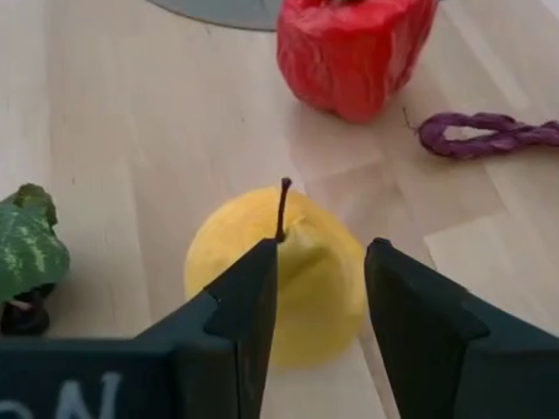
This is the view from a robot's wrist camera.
Tell the distance of the fingers tips to the yellow pear-shaped fruit @ (322, 302). A rough figure will do. Write numbers in words. Answer: one inch
